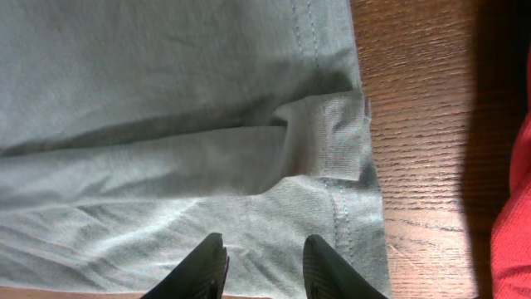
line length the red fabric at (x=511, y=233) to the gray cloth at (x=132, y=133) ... 16.8 centimeters
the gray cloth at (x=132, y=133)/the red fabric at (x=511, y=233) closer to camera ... the red fabric
